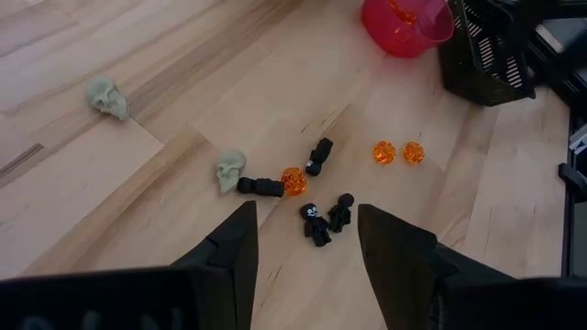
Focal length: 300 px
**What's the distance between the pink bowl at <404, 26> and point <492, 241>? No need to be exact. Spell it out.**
Twenty-six centimetres.

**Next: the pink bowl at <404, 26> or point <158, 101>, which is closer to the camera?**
Point <158, 101>.

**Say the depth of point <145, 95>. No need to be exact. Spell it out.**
Twenty-three centimetres.

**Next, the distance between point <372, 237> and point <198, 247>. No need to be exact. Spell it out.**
Five centimetres.

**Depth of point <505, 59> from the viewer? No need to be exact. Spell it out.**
Forty-three centimetres.

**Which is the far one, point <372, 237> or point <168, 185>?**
Point <168, 185>.

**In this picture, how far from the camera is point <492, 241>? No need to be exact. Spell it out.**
Thirty-three centimetres.

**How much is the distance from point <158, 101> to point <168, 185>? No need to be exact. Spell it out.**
Seven centimetres.

